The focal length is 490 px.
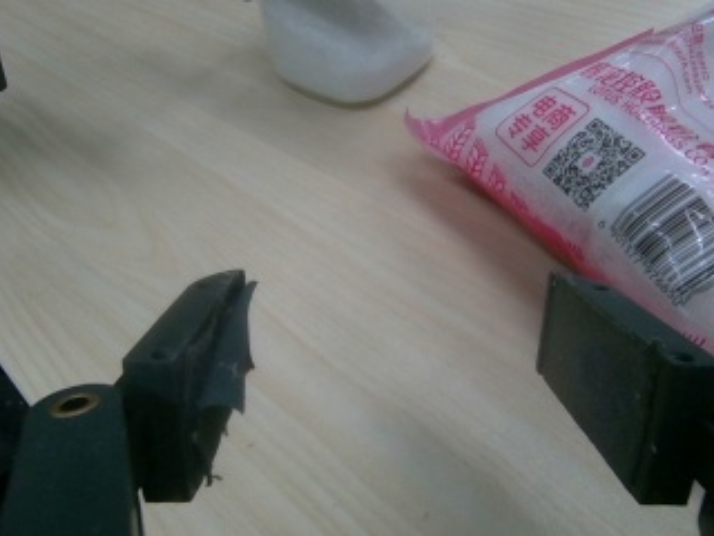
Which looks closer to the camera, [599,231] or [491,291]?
[599,231]

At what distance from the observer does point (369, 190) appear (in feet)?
0.68

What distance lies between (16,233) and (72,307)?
6.0 cm

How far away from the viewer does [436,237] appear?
0.19m

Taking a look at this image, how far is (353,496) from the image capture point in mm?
136

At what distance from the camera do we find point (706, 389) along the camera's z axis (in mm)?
67

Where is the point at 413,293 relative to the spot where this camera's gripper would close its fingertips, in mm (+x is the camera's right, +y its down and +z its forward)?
(13, 1, 62)

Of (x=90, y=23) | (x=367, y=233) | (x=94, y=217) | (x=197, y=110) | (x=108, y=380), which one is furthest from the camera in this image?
(x=90, y=23)

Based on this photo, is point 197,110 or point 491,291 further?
point 197,110

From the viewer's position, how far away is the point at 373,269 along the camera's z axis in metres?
0.18

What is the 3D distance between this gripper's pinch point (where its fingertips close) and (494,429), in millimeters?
60

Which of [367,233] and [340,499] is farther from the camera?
[367,233]

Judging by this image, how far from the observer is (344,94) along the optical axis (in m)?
0.23

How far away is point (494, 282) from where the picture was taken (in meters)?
0.17

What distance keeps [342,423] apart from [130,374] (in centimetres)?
9.4

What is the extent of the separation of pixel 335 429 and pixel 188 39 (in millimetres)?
271

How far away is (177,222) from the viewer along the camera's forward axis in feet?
0.69

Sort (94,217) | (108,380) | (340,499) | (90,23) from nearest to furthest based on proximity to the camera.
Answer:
(340,499) → (108,380) → (94,217) → (90,23)

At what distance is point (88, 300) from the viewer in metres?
0.19

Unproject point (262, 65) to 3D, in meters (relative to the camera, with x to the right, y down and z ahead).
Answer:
(-0.055, -0.116, 0.278)

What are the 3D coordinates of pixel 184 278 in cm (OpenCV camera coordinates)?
(-6.8, 0.4, 19.0)

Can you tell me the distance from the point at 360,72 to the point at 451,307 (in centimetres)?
12.4

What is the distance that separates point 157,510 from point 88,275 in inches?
4.02

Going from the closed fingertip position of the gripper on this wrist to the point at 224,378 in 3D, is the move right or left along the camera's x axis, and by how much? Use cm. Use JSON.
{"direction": "left", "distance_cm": 3.0}

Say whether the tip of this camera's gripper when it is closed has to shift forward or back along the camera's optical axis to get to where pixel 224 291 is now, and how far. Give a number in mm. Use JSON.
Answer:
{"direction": "back", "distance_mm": 24}

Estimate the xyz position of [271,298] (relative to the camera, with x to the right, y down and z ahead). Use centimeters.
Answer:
(-3.2, 1.1, 18.0)

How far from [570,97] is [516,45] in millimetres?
130
